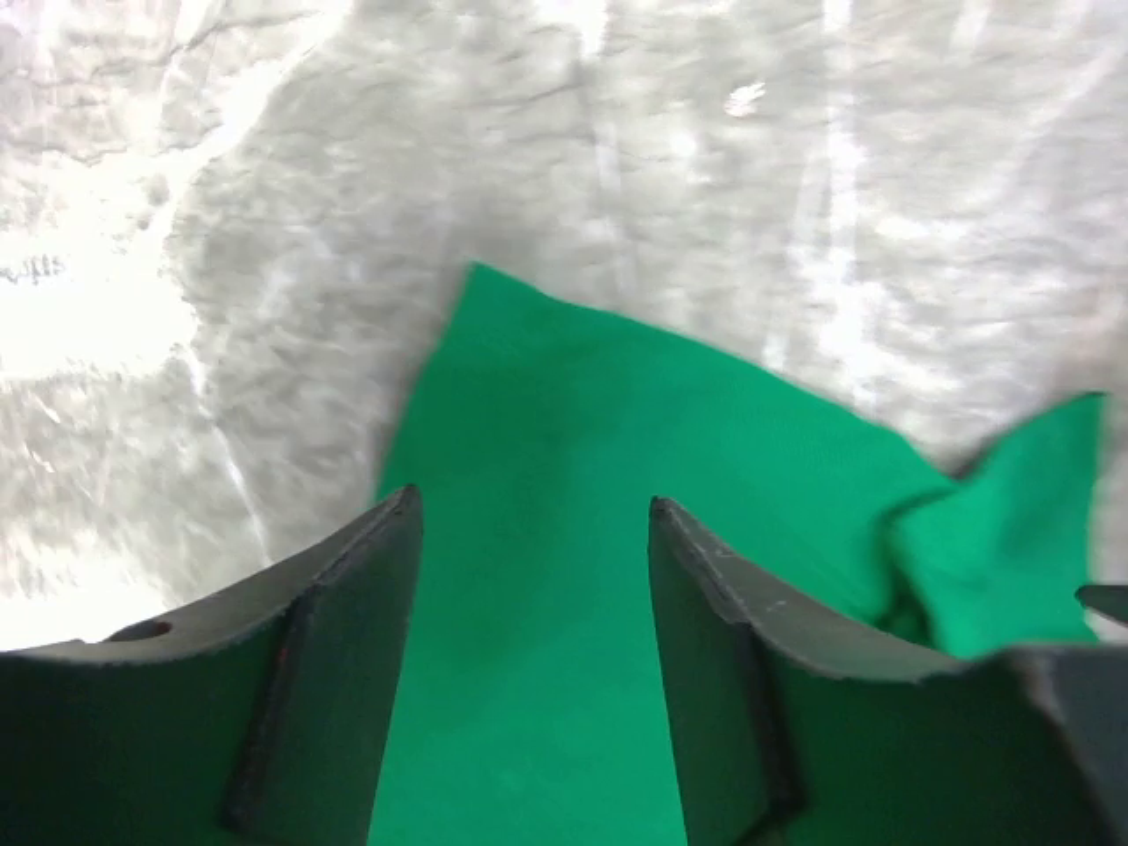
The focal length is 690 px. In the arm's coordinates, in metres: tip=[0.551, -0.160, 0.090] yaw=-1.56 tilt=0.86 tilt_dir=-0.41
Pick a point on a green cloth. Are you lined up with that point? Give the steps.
Green cloth: pixel (557, 415)
Where the gripper would land if lowered vertically: (445, 460)
Gap right in the picture ≈ 0.037 m
Gap up in the picture ≈ 0.013 m
Picture right, in the arm's axes = (cos(yaw), sin(yaw)) = (cos(-1.56), sin(-1.56)) = (0.011, -1.000)
Picture up, in the arm's axes = (-sin(yaw), cos(yaw)) = (1.000, 0.011)
Move = gap right × picture right + gap up × picture up = 0.037 × (0.011, -1.000) + 0.013 × (1.000, 0.011) = (0.013, -0.037) m
New position = tip + move = (0.551, -0.160) + (0.013, -0.037) = (0.564, -0.197) m
Distance to move = √(0.013² + (-0.037)²) = 0.039 m
Lined up (within 0.02 m)? 0.039 ≥ 0.02, so no
